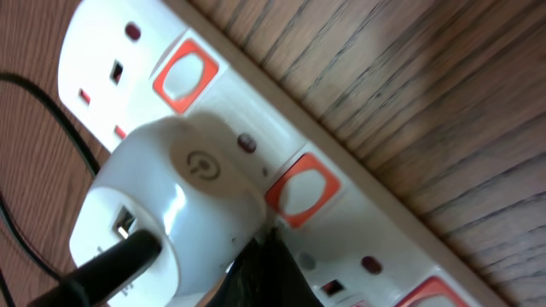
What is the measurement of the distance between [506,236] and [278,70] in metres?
0.10

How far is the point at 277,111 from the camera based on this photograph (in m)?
0.09

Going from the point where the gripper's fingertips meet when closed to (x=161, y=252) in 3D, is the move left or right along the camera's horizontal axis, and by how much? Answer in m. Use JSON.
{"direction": "left", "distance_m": 0.027}

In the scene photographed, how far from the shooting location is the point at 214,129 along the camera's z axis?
9.1 centimetres

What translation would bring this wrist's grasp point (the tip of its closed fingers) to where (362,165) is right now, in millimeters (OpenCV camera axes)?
(34, -30, 7)

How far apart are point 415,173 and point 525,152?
3.0 cm

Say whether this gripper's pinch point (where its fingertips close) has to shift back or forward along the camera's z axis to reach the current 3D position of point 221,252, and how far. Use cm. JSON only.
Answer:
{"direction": "back", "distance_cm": 2.6}

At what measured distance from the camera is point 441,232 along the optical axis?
0.10 meters

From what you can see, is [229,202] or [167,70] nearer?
[229,202]

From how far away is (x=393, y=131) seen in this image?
9.4cm

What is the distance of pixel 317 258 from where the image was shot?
0.09 m

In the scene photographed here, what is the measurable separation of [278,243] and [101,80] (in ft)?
0.30

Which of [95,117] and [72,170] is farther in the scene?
[72,170]

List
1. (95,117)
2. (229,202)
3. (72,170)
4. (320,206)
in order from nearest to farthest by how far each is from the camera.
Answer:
(229,202) < (320,206) < (95,117) < (72,170)

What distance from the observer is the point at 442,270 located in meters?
0.08

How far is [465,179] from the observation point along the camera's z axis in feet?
0.30

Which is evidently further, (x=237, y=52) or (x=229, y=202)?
(x=237, y=52)

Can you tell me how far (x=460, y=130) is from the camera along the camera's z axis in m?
0.09

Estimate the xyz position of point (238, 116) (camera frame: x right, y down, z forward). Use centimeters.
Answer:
(-1.0, -1.2, 8.9)

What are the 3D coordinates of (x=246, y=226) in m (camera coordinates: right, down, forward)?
(-0.006, 0.019, 0.071)

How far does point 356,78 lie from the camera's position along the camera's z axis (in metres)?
0.09

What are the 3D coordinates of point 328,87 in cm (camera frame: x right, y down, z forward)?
(2.0, -2.3, 9.8)

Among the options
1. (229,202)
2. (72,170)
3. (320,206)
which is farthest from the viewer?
(72,170)

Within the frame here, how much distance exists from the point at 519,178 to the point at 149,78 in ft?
0.41

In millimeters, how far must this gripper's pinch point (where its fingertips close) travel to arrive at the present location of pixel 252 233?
25

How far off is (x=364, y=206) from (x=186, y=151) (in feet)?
0.18
